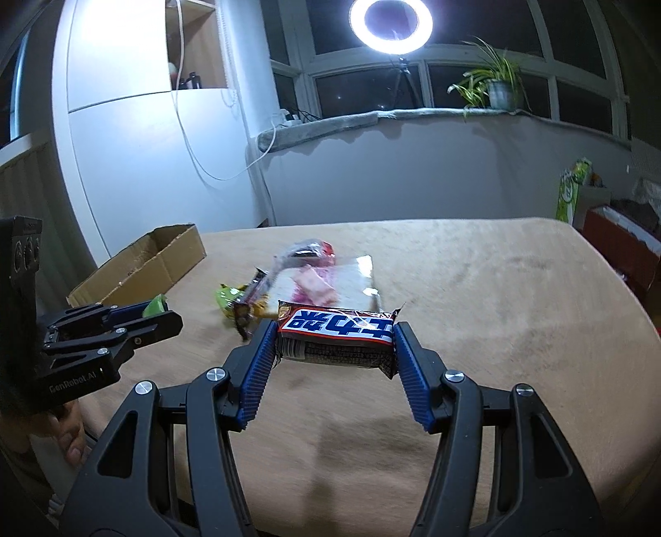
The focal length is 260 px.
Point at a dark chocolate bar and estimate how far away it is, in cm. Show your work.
Pixel: (337, 340)
Opposite edges: (277, 336), (393, 344)
Size in pixels = √((393 - 277)² + (344 - 336)²) = 116 px
Real size ≈ 5.1 cm
Distance from the camera = focal length × real size / size in pixels = 260 × 5.1 / 116 = 11.4 cm
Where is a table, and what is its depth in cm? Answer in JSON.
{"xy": [496, 297], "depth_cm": 21.8}
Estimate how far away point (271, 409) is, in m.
0.16
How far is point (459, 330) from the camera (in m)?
0.20
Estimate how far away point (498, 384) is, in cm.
14.1
